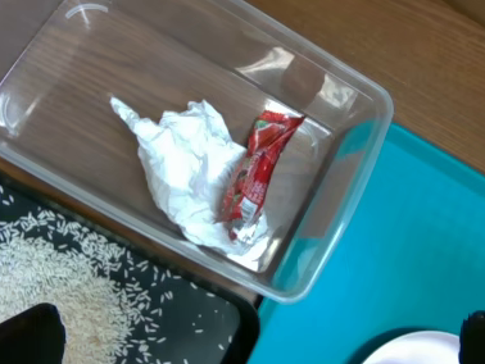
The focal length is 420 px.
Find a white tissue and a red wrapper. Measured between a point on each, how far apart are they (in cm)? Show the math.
White tissue: pixel (190, 154), depth ~ 34.6 cm
Red wrapper: pixel (276, 126), depth ~ 39.2 cm
Gap in the image plane ~ 7.8 cm
Depth gap = 39.2 - 34.6 = 4.6 cm
Straight-line distance = sqrt(gap in the image plane**2 + depth gap**2) = sqrt(7.8**2 + 4.6**2) = 9.1 cm
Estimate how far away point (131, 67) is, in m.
0.39
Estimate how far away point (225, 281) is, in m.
0.38
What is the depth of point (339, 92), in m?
0.35
